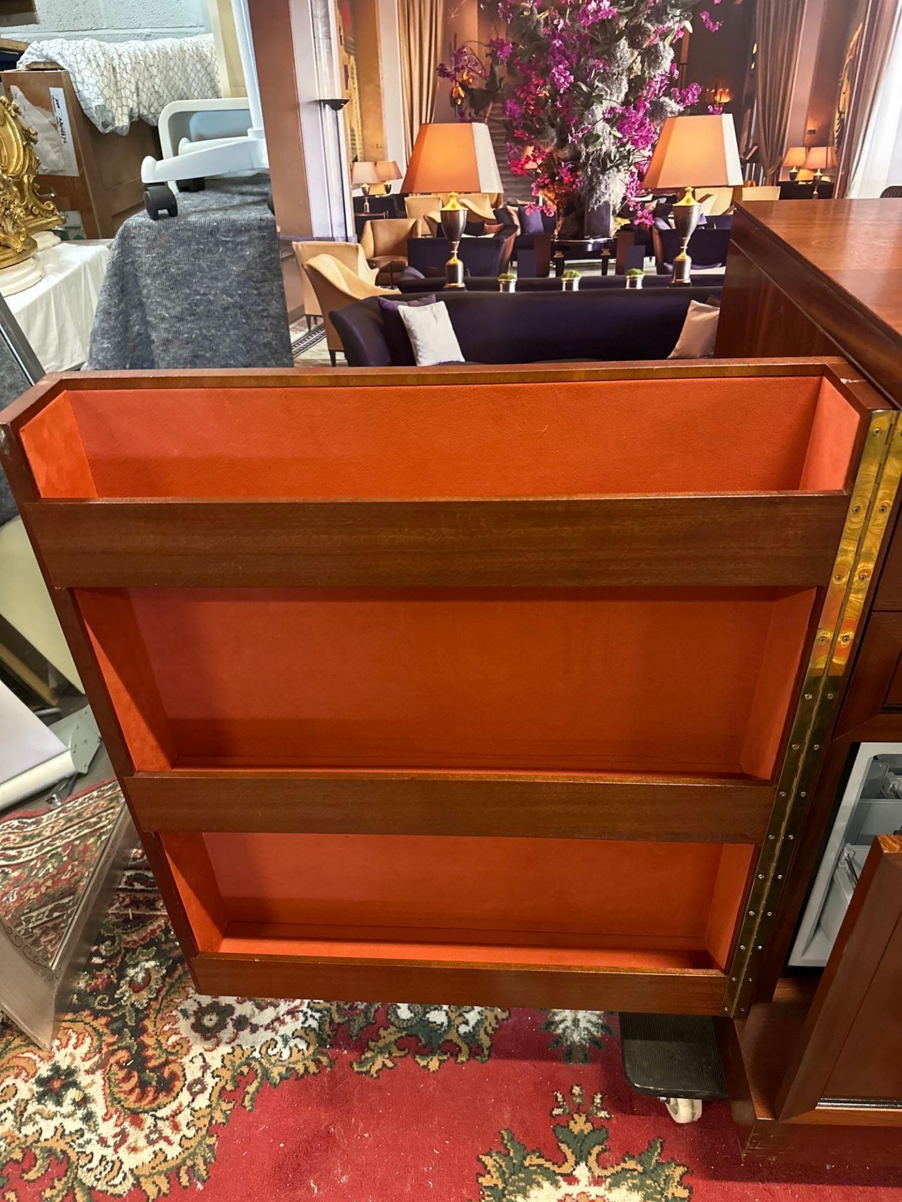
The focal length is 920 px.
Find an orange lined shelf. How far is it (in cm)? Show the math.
Pixel: (456, 679)
Edge pixels: (107, 673), (793, 685)
Size in pixels = √((793 − 107)² + (685 − 673)²) = 686 px
Real size ≈ 57.1 cm
Depth = focal length × real size / size in pixels = 920 × 57.1 / 686 = 76.6 cm
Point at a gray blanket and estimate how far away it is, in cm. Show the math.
Pixel: (196, 286)
Edge pixels: (88, 368), (273, 224)
Size in pixels = √((273 − 88)² + (368 − 224)²) = 234 px
Real size ≈ 41.0 cm
Depth = focal length × real size / size in pixels = 920 × 41.0 / 234 = 161.2 cm
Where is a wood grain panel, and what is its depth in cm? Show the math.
Pixel: (443, 541)
Edge pixels: (40, 541), (834, 541)
Size in pixels = 834 − 40 = 794 px
Real size ≈ 57.0 cm
Depth = focal length × real size / size in pixels = 920 × 57.0 / 794 = 66.0 cm
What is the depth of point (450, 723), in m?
0.80
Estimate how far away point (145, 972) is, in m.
1.08
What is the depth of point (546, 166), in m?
2.15
